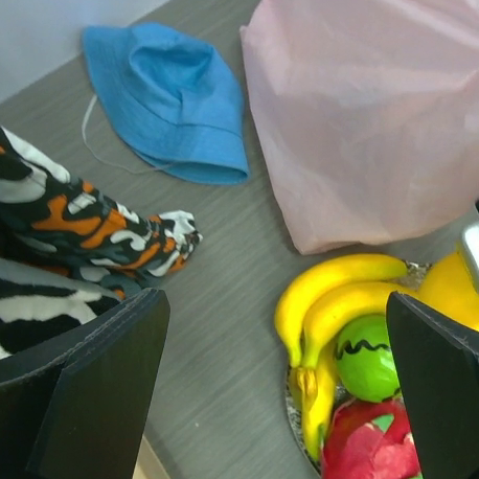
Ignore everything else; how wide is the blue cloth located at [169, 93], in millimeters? It measures about 180 mm.
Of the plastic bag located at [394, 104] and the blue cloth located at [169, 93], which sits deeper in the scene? The blue cloth is the farther one.
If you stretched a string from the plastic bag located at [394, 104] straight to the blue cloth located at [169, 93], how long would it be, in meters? About 0.306 m apart.
